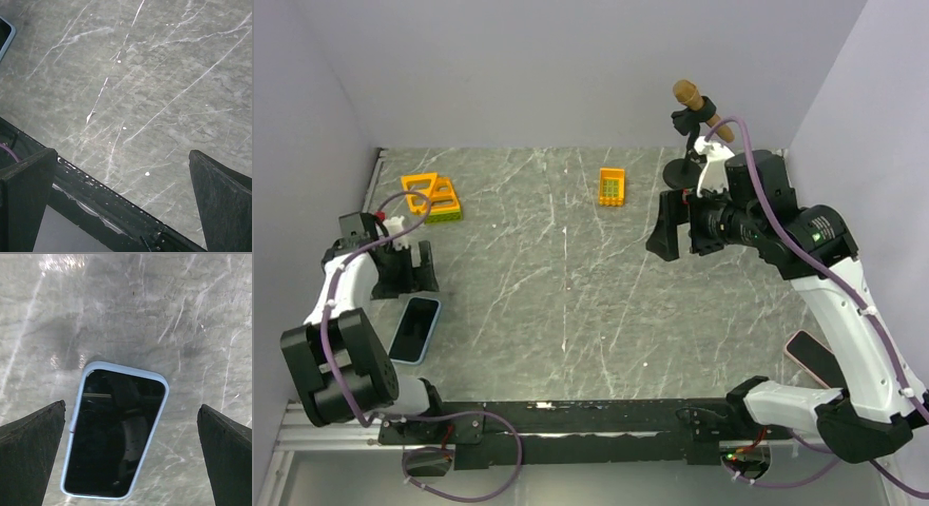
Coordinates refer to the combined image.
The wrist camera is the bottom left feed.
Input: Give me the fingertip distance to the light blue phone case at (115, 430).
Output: Distance is 6.8 cm.
